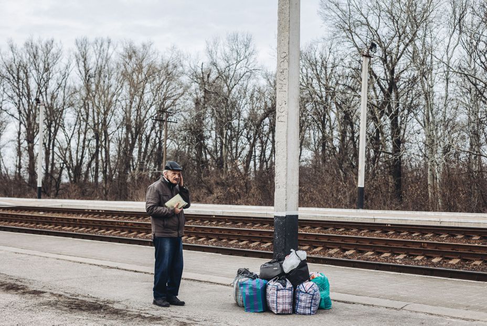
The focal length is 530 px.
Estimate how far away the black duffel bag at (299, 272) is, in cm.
674.2
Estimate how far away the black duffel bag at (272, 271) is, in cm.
687.9
